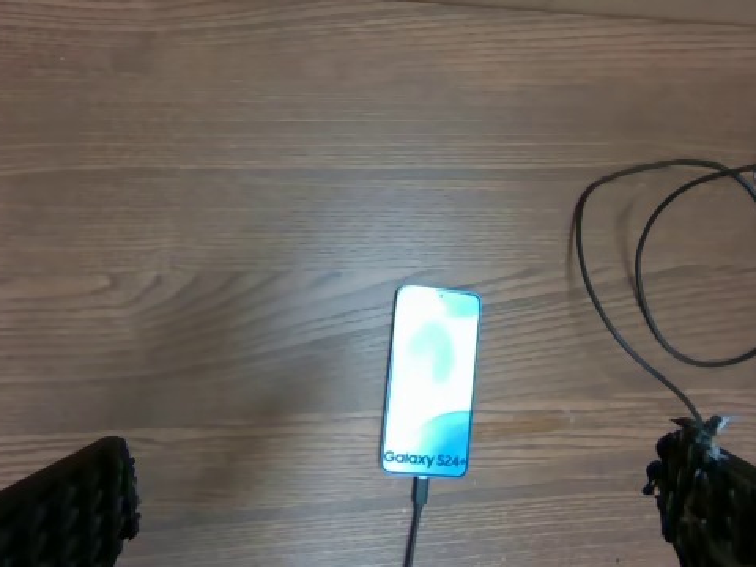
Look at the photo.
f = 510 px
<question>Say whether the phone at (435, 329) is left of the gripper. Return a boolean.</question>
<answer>false</answer>
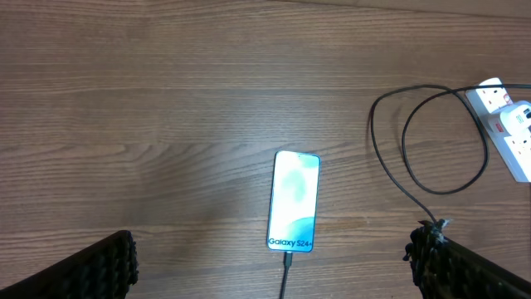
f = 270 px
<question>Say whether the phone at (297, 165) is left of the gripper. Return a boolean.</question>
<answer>false</answer>
